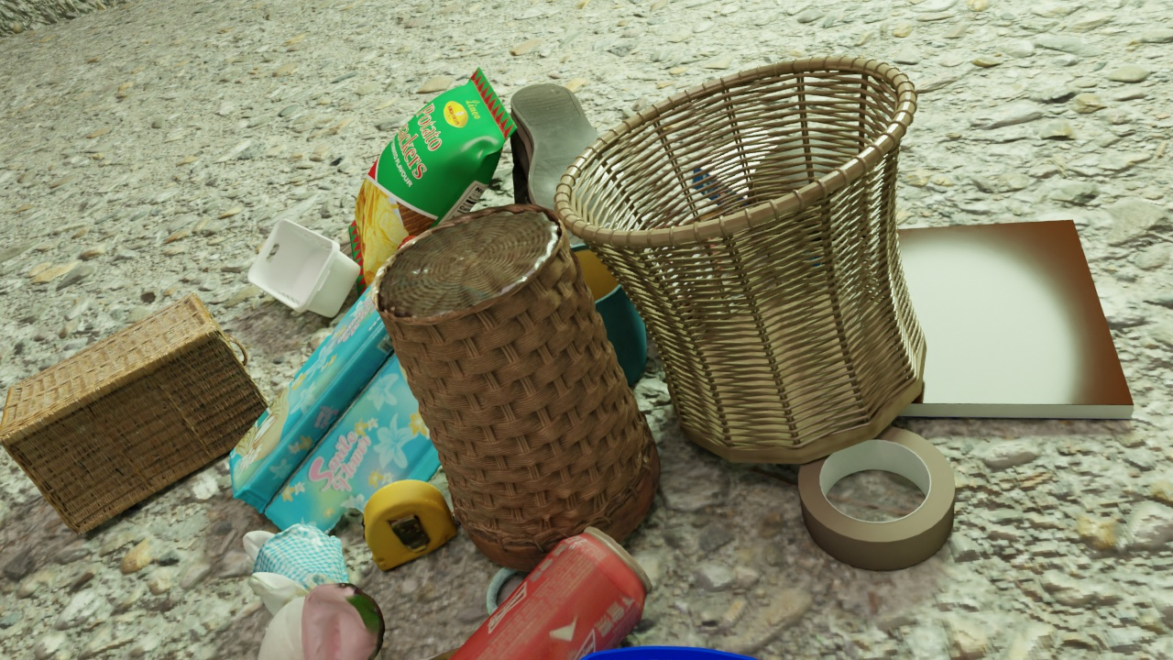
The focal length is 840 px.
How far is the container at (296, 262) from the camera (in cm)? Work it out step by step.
Edges: (262, 245), (347, 294)
Real size ≈ 10.5 cm
Size in pixels = √((347 - 262)² + (294 - 245)²) = 98 px
Depth = focal length × real size / size in pixels = 840 × 10.5 / 98 = 90.0 cm
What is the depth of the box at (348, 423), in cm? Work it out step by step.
Edges: (383, 323), (236, 499)
Real size ≈ 18.4 cm
Size in pixels = √((383 - 236)² + (499 - 323)²) = 229 px
Depth = focal length × real size / size in pixels = 840 × 18.4 / 229 = 67.5 cm
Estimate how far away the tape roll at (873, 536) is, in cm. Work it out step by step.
Edges: (799, 496), (954, 496)
Real size ≈ 9.9 cm
Size in pixels = 954 - 799 = 155 px
Depth = focal length × real size / size in pixels = 840 × 9.9 / 155 = 53.7 cm
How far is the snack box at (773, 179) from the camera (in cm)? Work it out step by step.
Edges: (697, 217), (837, 155)
Real size ≈ 14.2 cm
Size in pixels = √((837 - 697)² + (217 - 155)²) = 153 px
Depth = focal length × real size / size in pixels = 840 × 14.2 / 153 = 78.0 cm
